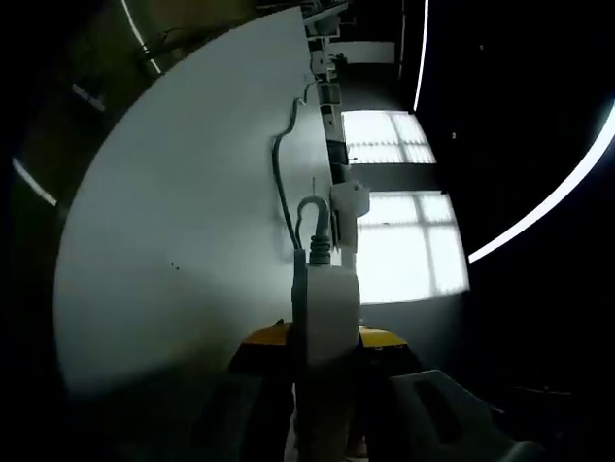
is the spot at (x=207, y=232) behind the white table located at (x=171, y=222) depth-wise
Yep.
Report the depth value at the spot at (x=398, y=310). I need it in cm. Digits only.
254.1
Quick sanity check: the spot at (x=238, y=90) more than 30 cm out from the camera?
Nope.
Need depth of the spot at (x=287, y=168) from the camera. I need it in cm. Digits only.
32.3
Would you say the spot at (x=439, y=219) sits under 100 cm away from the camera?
Nope.
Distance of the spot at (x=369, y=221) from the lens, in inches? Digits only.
122.8
